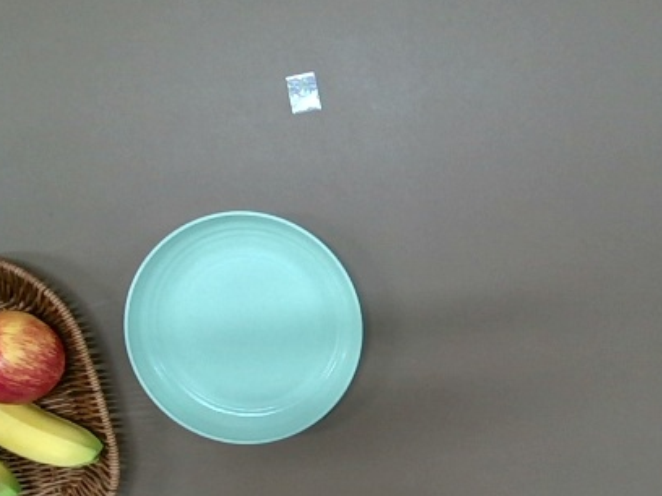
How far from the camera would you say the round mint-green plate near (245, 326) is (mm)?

540 millimetres

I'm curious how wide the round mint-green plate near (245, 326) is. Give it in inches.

7.8 inches

